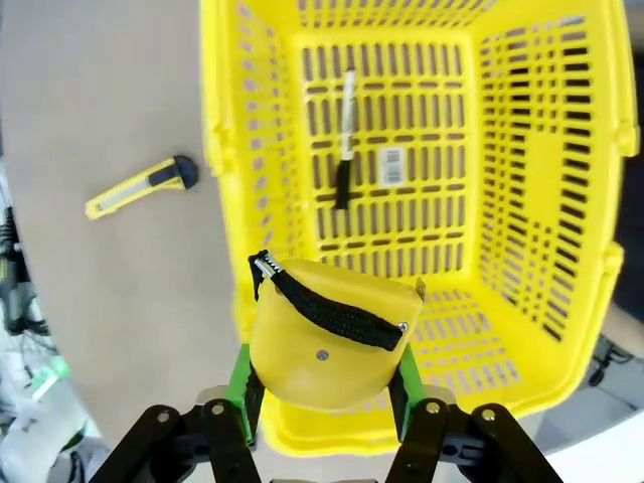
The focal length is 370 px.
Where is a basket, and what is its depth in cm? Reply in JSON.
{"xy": [213, 151], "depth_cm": 16.6}
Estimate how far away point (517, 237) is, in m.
0.307
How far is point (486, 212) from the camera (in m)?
0.362
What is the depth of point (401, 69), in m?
0.325
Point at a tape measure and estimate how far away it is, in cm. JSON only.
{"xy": [327, 347], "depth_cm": 11.7}
